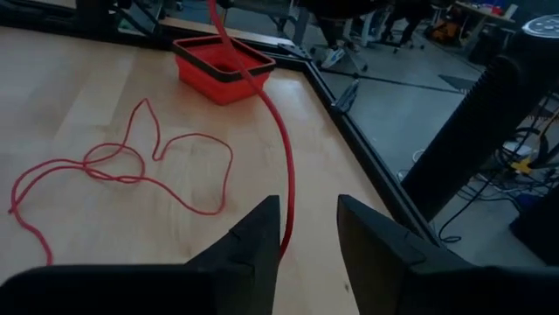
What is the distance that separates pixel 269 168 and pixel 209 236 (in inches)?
4.40

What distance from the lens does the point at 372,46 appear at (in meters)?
4.052

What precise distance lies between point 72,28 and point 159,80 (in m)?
0.173

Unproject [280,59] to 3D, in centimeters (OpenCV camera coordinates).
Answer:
(-0.2, -19.2, 55.2)

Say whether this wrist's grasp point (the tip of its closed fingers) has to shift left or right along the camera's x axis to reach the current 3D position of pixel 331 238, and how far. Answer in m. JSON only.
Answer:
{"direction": "right", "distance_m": 0.037}

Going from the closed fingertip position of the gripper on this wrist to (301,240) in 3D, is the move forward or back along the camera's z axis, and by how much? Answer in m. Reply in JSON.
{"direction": "forward", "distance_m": 0.151}

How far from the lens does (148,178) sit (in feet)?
0.884

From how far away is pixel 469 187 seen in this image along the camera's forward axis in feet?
5.962

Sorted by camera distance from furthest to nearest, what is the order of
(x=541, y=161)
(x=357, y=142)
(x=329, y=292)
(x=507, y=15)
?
(x=507, y=15), (x=541, y=161), (x=357, y=142), (x=329, y=292)

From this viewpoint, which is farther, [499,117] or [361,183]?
[499,117]

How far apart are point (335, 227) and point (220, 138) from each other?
170 millimetres

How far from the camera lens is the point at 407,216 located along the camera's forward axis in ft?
0.978

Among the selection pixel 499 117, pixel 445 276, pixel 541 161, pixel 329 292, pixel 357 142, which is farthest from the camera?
pixel 541 161

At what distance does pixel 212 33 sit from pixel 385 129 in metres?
1.932

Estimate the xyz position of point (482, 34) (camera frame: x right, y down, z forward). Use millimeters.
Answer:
(3095, -1914, 4324)

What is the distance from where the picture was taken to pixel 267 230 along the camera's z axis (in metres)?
0.076

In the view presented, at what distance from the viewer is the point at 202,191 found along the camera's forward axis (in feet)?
0.900

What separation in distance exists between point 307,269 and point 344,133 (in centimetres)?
23.2

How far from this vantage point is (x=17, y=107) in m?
0.294

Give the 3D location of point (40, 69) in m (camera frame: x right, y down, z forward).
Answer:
(-0.305, -0.113, 0.355)

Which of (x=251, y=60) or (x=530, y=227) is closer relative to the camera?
(x=251, y=60)

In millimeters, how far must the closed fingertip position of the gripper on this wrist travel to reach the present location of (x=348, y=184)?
243

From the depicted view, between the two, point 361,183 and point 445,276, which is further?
point 361,183

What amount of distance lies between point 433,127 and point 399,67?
1.432m

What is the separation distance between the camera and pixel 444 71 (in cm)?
402.2

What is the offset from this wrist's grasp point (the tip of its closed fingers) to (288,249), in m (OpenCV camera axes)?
(-0.004, 0.061, 0.141)

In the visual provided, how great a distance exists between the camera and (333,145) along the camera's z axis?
0.397m
